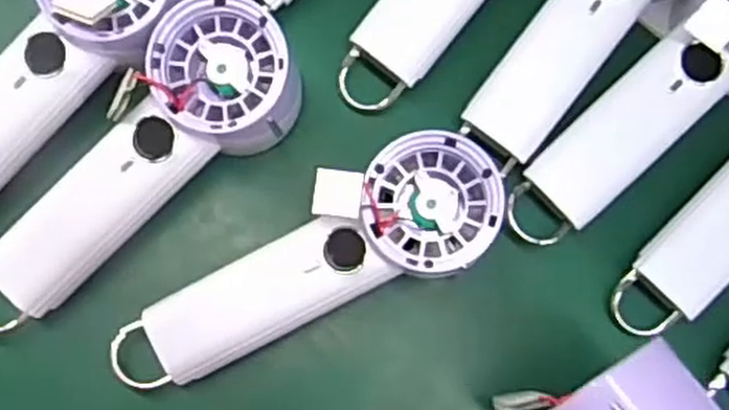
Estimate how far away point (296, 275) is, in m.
0.346
